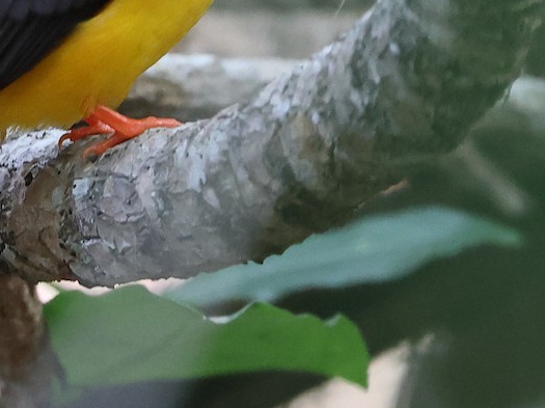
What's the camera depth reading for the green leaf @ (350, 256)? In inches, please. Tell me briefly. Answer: Relative to the camera, the green leaf @ (350, 256) sits at a depth of 11.6 inches.
